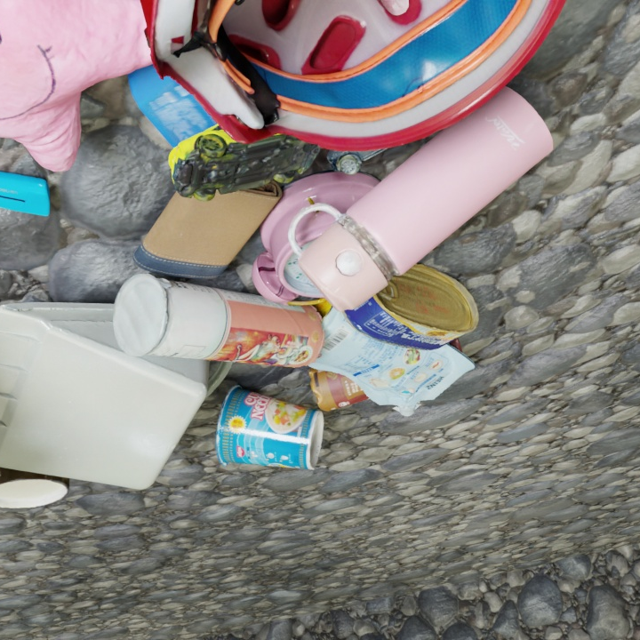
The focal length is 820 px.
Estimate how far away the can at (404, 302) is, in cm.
81.4
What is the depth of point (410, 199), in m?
0.583
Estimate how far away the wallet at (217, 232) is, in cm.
68.4
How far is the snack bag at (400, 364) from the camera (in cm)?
87.8
